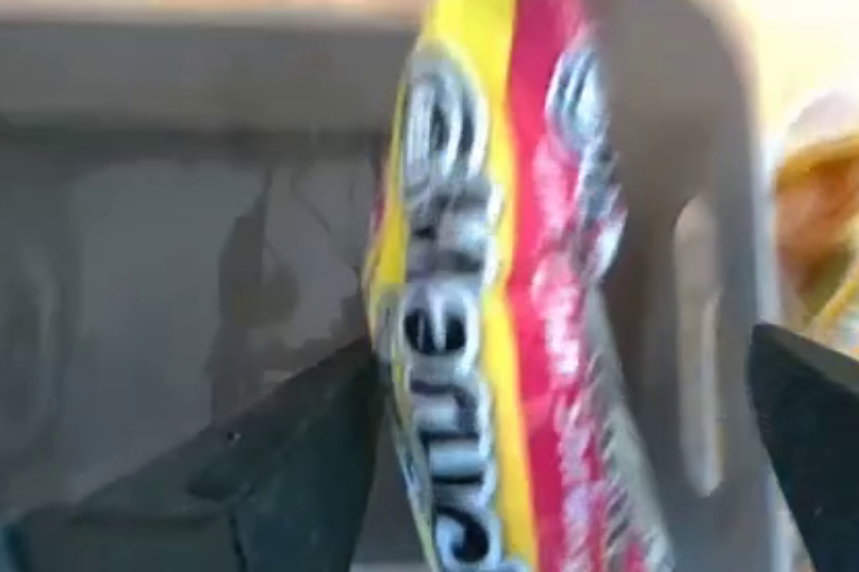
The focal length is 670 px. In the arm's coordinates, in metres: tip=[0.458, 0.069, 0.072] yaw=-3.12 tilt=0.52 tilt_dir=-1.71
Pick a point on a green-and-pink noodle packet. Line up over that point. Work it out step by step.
Green-and-pink noodle packet: pixel (486, 300)
Where the gripper would land: (562, 376)
Offset right in the image ≈ -0.014 m
Offset up in the image ≈ 0.010 m
Image right, in the arm's axes = (cos(yaw), sin(yaw)) = (cos(-3.12), sin(-3.12)) = (-1.000, -0.022)
Image up, in the arm's axes = (-sin(yaw), cos(yaw)) = (0.022, -1.000)
Move = offset right * image right + offset up * image up = -0.014 * (-1.000, -0.022) + 0.010 * (0.022, -1.000) = (0.014, -0.010) m
Target = tip + move = (0.458, 0.069) + (0.014, -0.010) = (0.472, 0.059) m
Length of the move = sqrt(0.014^2 + (-0.010)^2) = 0.017 m
Lined up before the move (within 0.02 m)? 0.017 < 0.02, so yes
